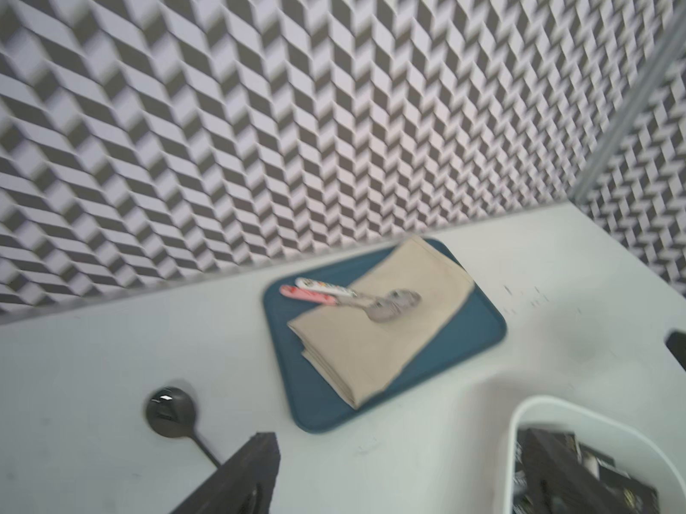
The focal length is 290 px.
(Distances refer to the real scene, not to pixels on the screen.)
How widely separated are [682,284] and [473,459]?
1.985 ft

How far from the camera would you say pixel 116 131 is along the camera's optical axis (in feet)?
1.111

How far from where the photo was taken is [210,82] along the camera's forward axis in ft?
1.098

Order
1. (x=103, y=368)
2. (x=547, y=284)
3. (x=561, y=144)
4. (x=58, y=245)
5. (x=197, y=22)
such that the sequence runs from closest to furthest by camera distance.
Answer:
(x=197, y=22) < (x=103, y=368) < (x=58, y=245) < (x=547, y=284) < (x=561, y=144)

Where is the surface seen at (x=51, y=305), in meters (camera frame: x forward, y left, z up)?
(0.426, 0.372, -0.060)

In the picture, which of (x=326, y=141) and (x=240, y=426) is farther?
(x=326, y=141)

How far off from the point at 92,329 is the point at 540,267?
66.7 cm

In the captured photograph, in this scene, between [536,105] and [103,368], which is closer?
[103,368]

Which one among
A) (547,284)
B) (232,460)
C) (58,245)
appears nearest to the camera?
(232,460)

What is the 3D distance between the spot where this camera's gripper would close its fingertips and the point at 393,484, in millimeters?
243

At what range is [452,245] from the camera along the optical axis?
0.505 metres

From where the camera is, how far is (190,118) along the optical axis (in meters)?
0.350

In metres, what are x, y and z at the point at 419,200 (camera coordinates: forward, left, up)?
(0.526, -0.147, 0.098)

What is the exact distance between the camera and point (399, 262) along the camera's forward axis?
1.429ft

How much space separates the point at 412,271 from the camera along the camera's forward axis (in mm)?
423

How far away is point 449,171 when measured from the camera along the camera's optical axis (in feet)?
1.666

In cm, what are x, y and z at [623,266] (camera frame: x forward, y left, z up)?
(47.3, -52.5, -1.5)

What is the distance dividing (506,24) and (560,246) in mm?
363

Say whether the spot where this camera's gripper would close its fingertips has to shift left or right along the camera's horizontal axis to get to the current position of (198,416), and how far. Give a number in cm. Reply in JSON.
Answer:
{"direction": "left", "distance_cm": 16.5}

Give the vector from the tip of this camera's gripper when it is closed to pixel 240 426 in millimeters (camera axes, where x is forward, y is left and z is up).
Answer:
(225, 120, -116)

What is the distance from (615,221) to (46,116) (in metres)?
0.940

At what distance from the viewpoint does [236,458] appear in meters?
0.082

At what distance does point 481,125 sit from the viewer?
18.49 inches

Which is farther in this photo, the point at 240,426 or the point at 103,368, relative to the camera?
the point at 103,368

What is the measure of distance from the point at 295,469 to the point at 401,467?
10.7cm

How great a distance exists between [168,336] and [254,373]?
0.123 m

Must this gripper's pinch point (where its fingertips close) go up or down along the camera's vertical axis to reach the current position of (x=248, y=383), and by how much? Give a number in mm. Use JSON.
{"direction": "down", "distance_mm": 85}
